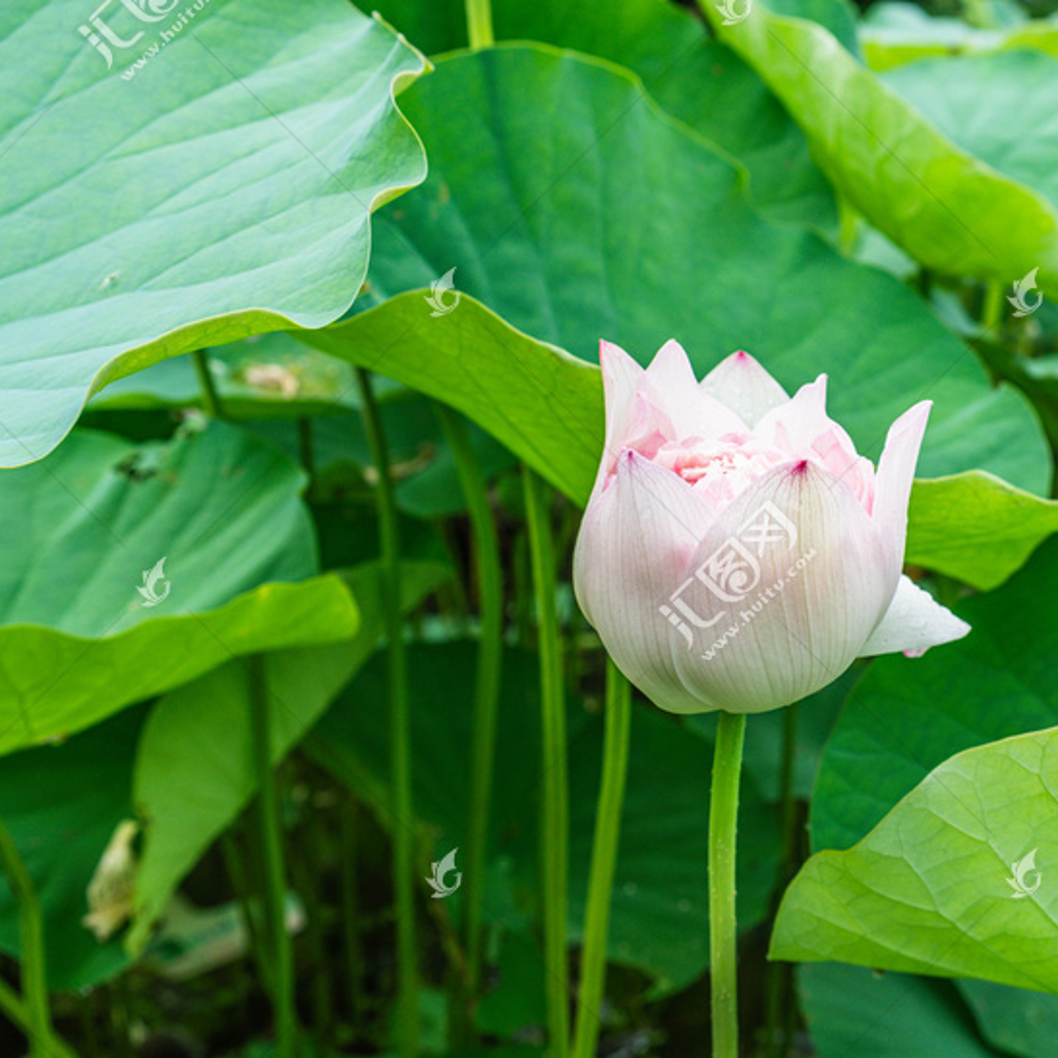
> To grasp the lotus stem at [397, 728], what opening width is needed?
0.010 m
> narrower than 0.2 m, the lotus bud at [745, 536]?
yes
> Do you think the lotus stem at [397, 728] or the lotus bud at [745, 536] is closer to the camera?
the lotus bud
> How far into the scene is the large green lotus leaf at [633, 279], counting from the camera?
0.876 m
